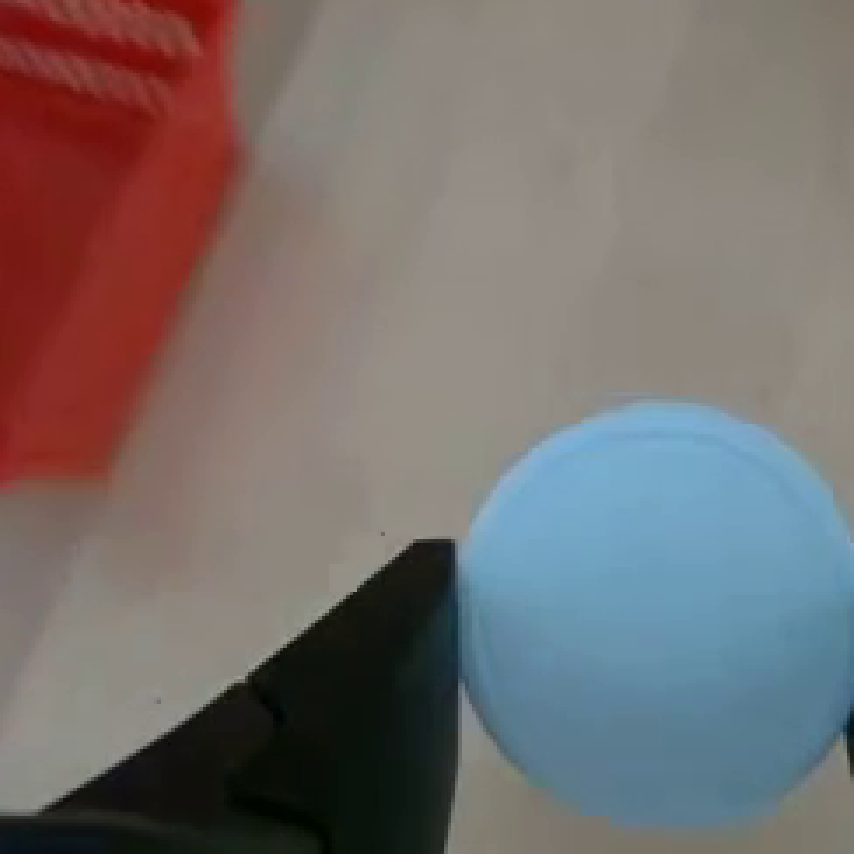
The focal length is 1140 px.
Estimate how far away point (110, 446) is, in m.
0.26
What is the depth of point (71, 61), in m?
0.26
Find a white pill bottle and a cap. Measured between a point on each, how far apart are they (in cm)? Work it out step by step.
White pill bottle: at (656, 610), depth ≈ 9.0 cm
Cap: at (498, 680), depth ≈ 9.0 cm
Difference across the image ≈ 1.4 cm
Depth difference = 9.0 − 9.0 = 0.0 cm
Total distance = √(difference across the image² + depth difference²) = √(1.4² + 0.0²) = 1.4 cm
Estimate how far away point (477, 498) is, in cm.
24.8
